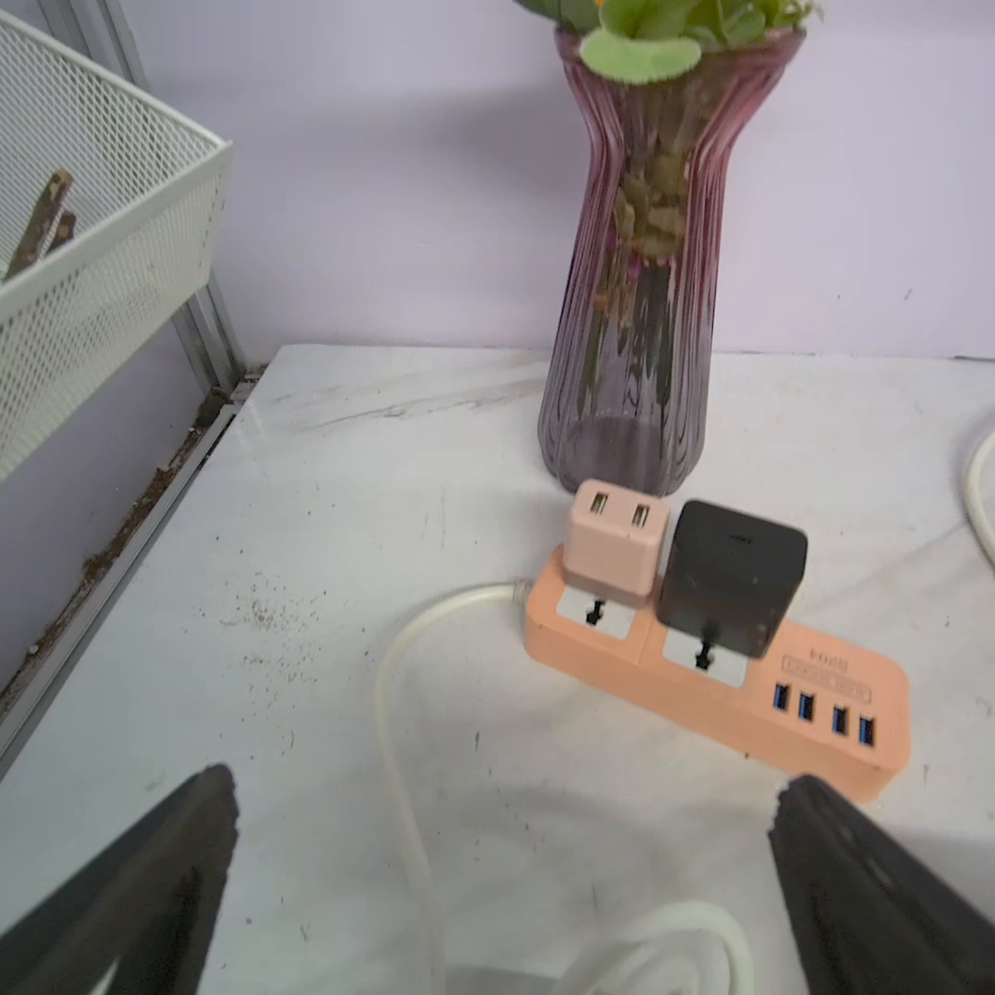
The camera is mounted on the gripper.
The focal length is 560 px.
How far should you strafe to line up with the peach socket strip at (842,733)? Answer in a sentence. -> Measured sideways from the fingers, the position of the peach socket strip at (842,733) is 12.8 cm right.
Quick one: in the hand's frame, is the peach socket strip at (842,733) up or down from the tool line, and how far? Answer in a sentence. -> The up/down move of the end effector in its own frame that lines it up with the peach socket strip at (842,733) is 8.9 cm down.
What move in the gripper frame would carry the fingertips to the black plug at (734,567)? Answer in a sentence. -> The fingertips will meet the black plug at (734,567) after a gripper-frame move of 8.2 cm right, 3.0 cm down and 11.1 cm forward.
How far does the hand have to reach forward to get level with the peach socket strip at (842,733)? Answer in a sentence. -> Moving straight along its axis, the tool tip reaches the level of the peach socket strip at (842,733) after 9.1 cm.
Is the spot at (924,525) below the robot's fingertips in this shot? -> No.
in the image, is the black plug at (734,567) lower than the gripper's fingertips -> No.
